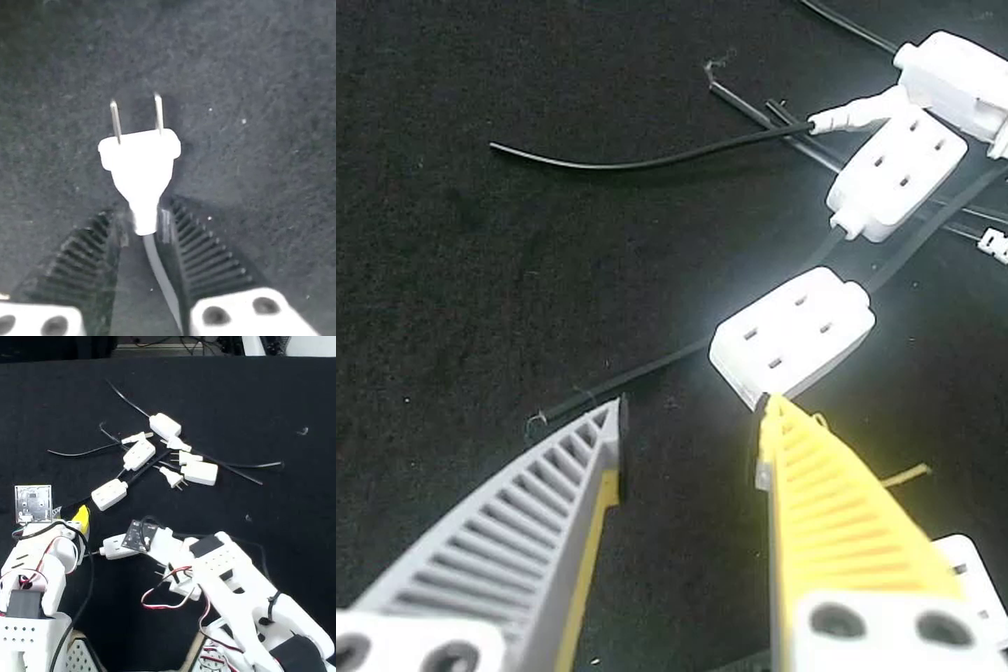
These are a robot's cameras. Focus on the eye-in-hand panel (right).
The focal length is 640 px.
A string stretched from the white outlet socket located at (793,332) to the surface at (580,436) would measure 4.0 inches.
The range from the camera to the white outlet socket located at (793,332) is 7.8 inches.
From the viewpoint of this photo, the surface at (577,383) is 8.0 inches away.
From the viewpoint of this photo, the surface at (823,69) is 11.2 inches away.
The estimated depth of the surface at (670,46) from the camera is 11.2 inches.
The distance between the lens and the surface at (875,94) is 11.0 inches.
